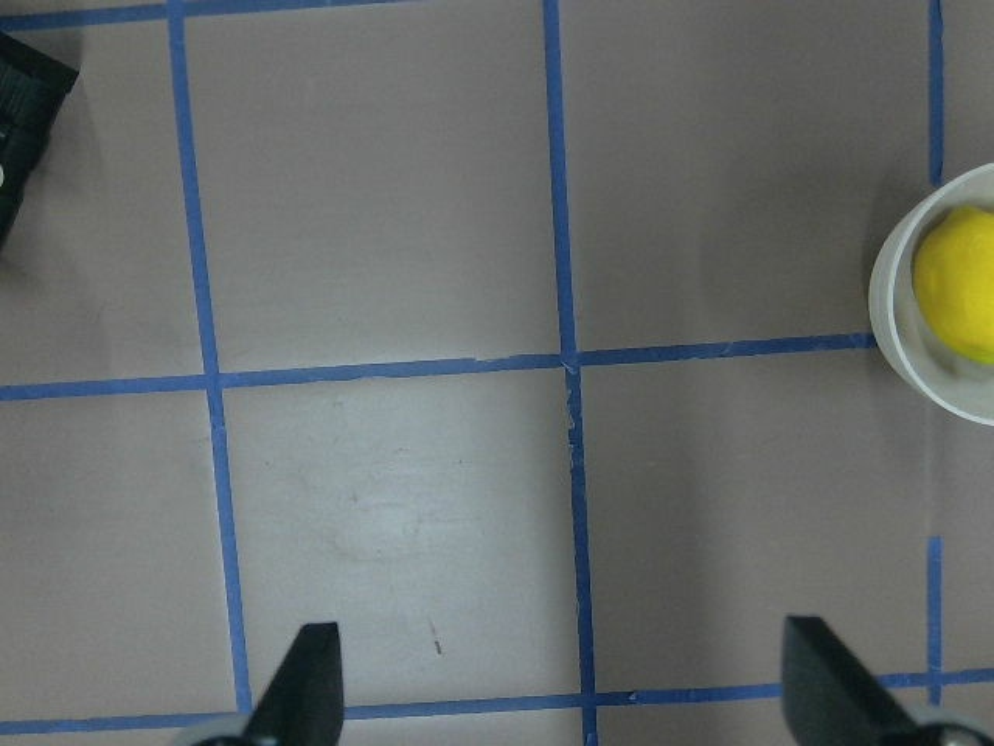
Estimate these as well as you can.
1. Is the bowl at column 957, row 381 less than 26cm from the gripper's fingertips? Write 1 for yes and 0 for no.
0
